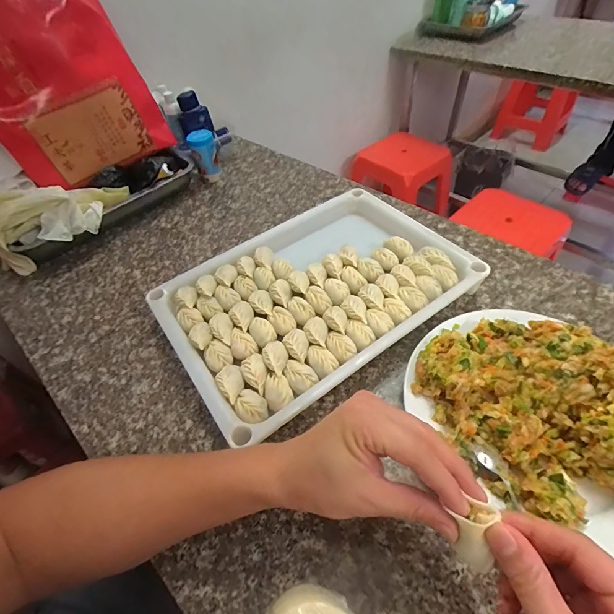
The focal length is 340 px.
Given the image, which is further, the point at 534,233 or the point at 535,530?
the point at 534,233

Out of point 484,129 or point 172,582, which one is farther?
point 484,129

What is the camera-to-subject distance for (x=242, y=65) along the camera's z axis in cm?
96.6

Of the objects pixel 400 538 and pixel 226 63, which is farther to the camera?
pixel 226 63

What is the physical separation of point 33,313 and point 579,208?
7.162 ft

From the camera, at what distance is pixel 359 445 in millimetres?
240

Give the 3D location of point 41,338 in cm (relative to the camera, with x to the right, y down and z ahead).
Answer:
(-38.0, 4.6, 49.4)

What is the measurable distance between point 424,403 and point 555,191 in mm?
2015

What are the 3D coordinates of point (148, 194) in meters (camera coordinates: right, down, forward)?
(-0.301, -0.214, 0.656)

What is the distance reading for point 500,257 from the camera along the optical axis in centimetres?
51.4

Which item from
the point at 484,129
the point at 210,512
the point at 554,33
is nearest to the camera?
the point at 210,512

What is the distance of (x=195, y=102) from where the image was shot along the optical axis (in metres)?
0.752

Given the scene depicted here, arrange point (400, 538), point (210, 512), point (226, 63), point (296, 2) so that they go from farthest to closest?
point (296, 2) > point (226, 63) > point (400, 538) > point (210, 512)

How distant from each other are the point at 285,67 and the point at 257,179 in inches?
24.92

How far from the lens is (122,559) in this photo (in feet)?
0.914

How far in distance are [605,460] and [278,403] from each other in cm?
28.8

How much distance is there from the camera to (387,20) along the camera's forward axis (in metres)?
1.228

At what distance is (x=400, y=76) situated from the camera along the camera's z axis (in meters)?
1.344

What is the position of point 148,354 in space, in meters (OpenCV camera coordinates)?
(-0.210, 0.063, 0.459)

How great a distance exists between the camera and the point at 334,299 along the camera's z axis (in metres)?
0.443

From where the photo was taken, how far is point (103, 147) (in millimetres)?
621

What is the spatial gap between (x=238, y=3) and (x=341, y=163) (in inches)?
27.42

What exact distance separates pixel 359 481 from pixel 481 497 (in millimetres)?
81
